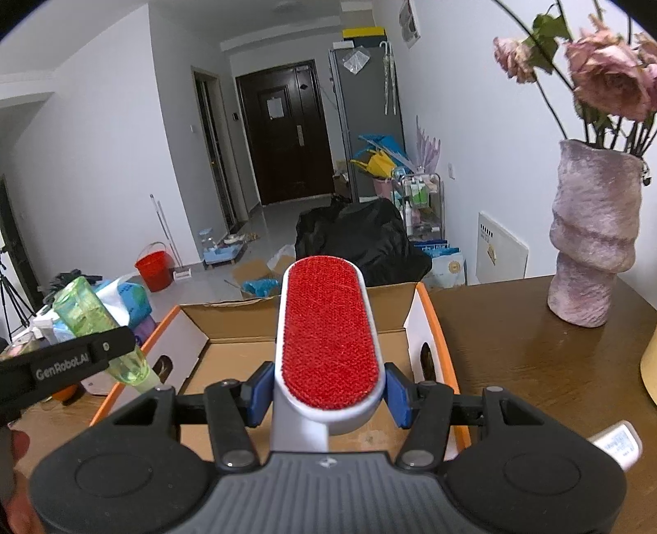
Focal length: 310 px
Question: Please estimate how far point column 270, row 169 lies from point column 567, row 409. Answer in metres. Digits only.
Answer: 4.67

Question: hey which is further back, point column 270, row 169 or point column 244, row 243
Answer: point column 270, row 169

Question: Is point column 311, row 140 nearer to the camera than point column 523, row 159, or the other way round?
Answer: point column 523, row 159

Question: the depth at point column 327, row 109? Answer in metres. Digits only.
Answer: 3.82

Question: Of the two, point column 567, row 409 and point column 207, row 337, which is closest to the camera?
Answer: point column 567, row 409

Question: Kindly provide the distance between point column 207, row 337 and point column 311, row 140. Answer in metres. Digits only.
Answer: 4.34

Question: How far is point column 523, row 159 located from point column 244, row 243? Answer in metres. Digits only.
Answer: 2.66

